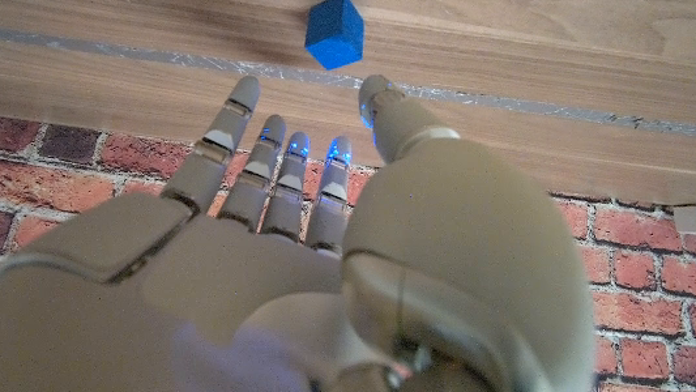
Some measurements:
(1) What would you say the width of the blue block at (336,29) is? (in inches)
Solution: 1.5
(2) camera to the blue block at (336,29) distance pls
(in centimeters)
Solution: 15.9
